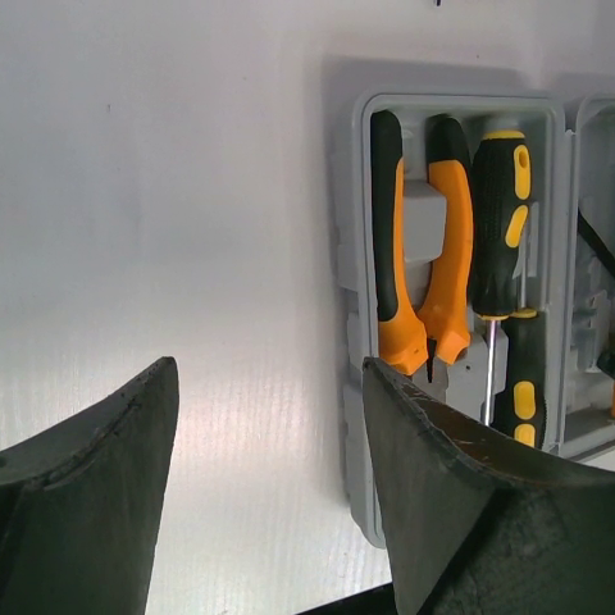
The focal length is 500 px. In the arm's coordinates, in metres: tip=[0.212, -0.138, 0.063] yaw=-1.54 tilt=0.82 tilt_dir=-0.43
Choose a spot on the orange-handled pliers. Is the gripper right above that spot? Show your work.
Orange-handled pliers: at (449, 246)
Spot straight below the gripper: (208, 334)
Gap right in the image ≈ 0.110 m
Gap up in the image ≈ 0.033 m
Image right, in the arm's axes = (cos(yaw), sin(yaw)) = (cos(-1.54), sin(-1.54)) = (0.031, -1.000)
Image up, in the arm's axes = (-sin(yaw), cos(yaw)) = (1.000, 0.031)
Move = gap right × image right + gap up × image up = 0.110 × (0.031, -1.000) + 0.033 × (1.000, 0.031) = (0.036, -0.109) m
Goal = tip + move = (0.212, -0.138) + (0.036, -0.109) = (0.248, -0.247) m
Length of the move = √(0.036² + (-0.109)²) = 0.115 m
Lined up (within 0.02 m)? 0.115 ≥ 0.02, so no
